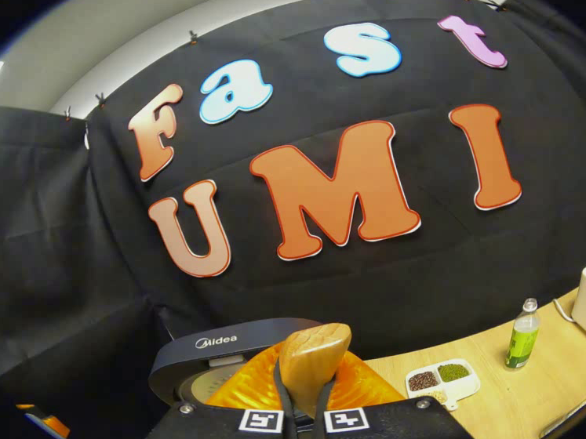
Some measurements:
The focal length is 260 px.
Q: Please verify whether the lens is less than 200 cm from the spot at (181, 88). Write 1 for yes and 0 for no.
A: 1
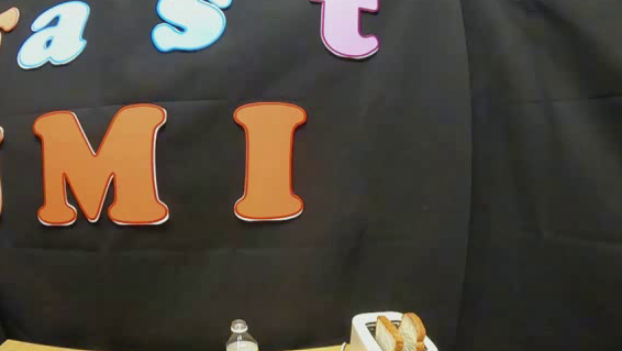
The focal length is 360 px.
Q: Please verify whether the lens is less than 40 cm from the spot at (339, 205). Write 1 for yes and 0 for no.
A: 0
